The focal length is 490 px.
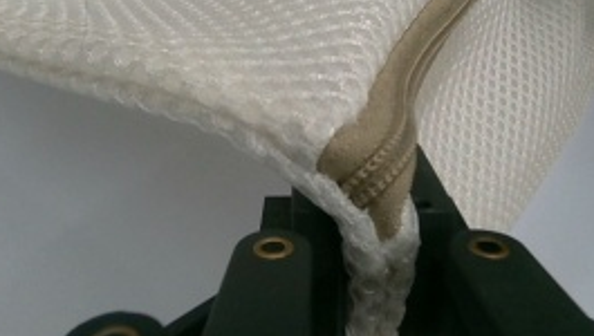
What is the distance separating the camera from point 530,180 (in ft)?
0.537

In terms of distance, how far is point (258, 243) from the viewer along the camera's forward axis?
2.89 inches

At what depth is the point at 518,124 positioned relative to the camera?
160 mm

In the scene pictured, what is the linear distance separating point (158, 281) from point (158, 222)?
16 millimetres

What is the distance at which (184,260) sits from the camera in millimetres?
129

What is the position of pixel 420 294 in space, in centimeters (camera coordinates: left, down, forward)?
(-2.0, 2.1, 8.0)

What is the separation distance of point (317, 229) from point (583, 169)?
142mm

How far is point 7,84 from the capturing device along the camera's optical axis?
142 mm

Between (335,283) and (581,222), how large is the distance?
0.410 feet

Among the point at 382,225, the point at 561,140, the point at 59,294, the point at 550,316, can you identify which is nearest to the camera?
the point at 550,316

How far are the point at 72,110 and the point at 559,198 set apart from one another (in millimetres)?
162

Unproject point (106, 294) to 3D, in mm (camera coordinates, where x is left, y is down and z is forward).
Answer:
(46, 31, 121)

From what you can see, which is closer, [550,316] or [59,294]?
[550,316]

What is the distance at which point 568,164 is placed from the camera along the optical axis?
0.585ft

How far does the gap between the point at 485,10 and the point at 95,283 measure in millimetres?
140

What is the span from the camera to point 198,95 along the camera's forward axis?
0.079 metres

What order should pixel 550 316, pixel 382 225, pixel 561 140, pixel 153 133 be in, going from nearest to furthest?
1. pixel 550 316
2. pixel 382 225
3. pixel 153 133
4. pixel 561 140

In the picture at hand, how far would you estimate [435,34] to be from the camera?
128 mm

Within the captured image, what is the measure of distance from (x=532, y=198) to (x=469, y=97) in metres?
0.044

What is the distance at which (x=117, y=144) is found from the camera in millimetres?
140

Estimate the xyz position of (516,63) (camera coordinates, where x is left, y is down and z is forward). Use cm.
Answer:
(-7.4, -3.5, 16.2)

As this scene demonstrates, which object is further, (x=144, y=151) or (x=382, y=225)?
(x=144, y=151)

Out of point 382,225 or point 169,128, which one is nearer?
point 382,225
